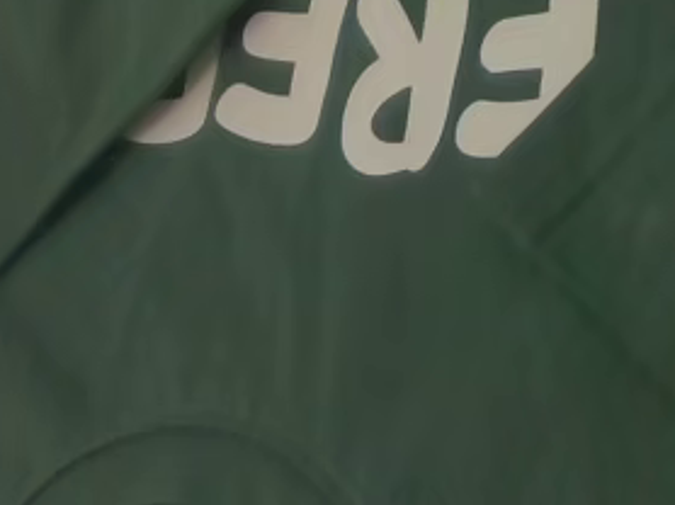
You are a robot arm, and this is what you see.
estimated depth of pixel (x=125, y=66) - 41.8 cm
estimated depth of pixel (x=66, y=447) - 40.5 cm
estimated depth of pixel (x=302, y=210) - 36.6 cm
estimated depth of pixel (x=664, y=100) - 30.1 cm
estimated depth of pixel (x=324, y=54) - 37.1 cm
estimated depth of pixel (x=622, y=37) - 31.1 cm
